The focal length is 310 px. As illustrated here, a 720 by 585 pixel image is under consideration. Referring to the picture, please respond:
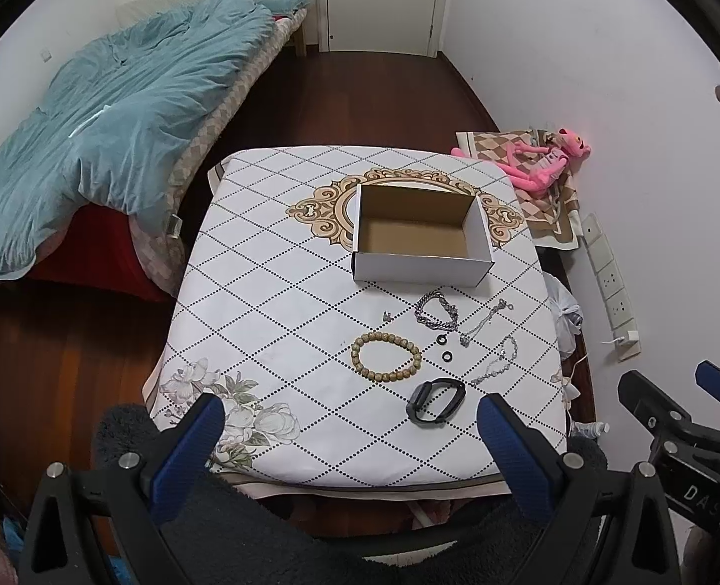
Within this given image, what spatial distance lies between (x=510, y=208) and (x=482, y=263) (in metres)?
0.224

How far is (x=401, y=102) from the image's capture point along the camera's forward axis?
4.869ft

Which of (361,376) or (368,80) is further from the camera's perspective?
(368,80)

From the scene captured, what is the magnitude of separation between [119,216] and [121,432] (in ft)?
1.367

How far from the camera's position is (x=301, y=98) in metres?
1.474

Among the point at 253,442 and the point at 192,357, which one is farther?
the point at 192,357

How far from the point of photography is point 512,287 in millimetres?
434

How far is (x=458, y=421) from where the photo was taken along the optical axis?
13.52 inches

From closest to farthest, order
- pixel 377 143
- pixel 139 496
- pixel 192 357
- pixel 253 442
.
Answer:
pixel 139 496, pixel 253 442, pixel 192 357, pixel 377 143

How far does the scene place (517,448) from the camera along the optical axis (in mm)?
76

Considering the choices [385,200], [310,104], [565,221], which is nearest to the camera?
[385,200]

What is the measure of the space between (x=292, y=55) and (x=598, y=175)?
229.1 centimetres

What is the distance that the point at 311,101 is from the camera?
1.459 meters

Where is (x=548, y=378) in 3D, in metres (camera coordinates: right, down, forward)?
(0.273, 0.120, 0.369)

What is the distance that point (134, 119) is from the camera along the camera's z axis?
0.406 metres

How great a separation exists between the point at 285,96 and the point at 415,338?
5.567 feet

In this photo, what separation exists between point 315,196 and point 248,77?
2.344 feet

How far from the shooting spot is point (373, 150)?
0.564 metres

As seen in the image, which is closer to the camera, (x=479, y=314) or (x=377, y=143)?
(x=479, y=314)

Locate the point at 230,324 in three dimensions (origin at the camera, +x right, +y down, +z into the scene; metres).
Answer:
(-0.175, 0.042, 0.388)

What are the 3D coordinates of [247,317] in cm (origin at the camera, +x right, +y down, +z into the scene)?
(-15.1, 3.3, 39.4)

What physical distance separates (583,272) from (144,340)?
1.434 m

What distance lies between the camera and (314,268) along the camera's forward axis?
43.3cm
